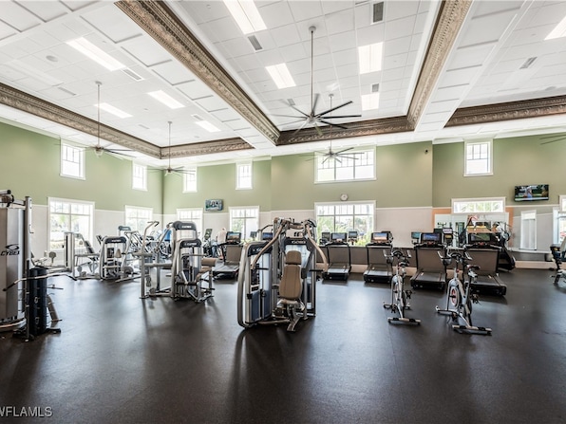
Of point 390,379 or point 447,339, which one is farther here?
point 447,339

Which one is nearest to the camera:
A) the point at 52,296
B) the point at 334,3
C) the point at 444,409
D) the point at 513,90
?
the point at 444,409

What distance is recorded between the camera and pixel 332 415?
2278 millimetres

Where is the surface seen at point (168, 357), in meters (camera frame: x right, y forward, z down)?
(-1.42, 3.32, 1.80)

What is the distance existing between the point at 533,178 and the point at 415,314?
31.4 feet

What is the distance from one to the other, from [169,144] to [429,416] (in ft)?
45.2

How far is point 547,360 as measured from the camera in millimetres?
3160

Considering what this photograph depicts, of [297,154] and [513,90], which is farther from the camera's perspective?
[297,154]

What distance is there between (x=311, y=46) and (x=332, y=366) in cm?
604

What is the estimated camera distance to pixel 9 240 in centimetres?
414

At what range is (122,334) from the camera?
404 cm

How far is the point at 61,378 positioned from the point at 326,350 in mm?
2989

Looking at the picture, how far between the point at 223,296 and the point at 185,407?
3.92 meters

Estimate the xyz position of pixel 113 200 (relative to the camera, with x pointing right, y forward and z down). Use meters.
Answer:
(-8.05, 12.75, -0.55)

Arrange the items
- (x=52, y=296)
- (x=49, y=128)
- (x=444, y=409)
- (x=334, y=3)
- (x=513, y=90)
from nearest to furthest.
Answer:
1. (x=444, y=409)
2. (x=334, y=3)
3. (x=52, y=296)
4. (x=513, y=90)
5. (x=49, y=128)

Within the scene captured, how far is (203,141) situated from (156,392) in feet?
38.3

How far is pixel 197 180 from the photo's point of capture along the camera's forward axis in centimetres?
1503

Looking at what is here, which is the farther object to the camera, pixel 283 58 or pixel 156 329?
pixel 283 58

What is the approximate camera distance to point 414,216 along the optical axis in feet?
35.2

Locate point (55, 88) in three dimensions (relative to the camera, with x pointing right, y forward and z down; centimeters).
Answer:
(-655, 775, -356)

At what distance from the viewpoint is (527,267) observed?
32.7ft

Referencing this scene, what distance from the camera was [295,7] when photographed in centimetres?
481

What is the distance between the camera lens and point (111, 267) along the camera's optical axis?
7.95 metres
